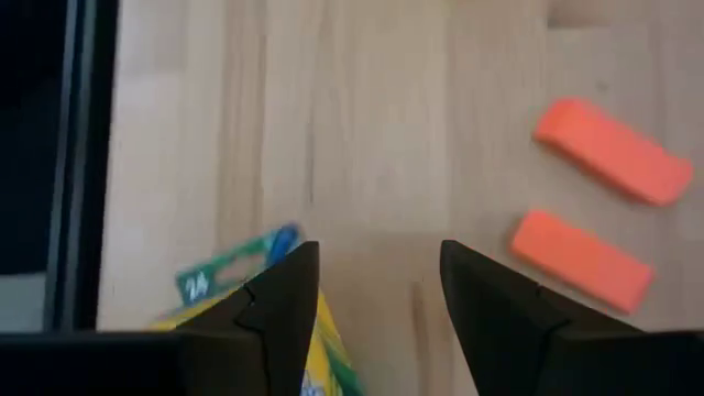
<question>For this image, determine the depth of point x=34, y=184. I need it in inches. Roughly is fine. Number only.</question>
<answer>8</answer>
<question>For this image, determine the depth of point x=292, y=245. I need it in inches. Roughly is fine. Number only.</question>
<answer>7</answer>
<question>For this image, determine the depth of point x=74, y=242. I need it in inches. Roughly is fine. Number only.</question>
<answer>8</answer>
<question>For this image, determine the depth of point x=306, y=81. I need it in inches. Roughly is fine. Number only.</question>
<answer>7</answer>
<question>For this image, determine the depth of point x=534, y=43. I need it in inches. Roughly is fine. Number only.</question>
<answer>6</answer>
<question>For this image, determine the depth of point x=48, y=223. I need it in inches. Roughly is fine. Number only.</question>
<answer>8</answer>
